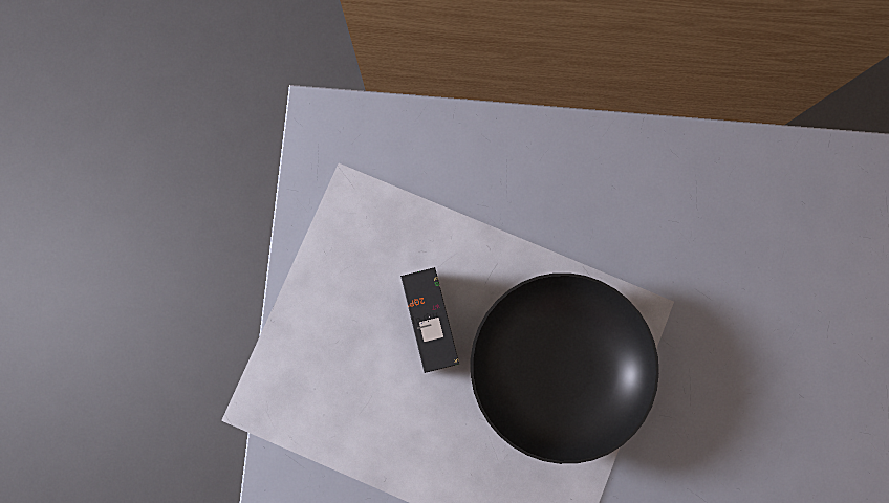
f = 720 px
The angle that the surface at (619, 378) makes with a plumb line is 56°.
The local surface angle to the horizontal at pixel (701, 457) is 0°.
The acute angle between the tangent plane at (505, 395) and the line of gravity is 56°.
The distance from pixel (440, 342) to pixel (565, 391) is 15.0 centimeters.
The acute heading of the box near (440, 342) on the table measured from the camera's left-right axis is 76°.
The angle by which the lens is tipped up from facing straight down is 8°.
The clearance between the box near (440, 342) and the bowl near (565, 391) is 1.1 centimeters.
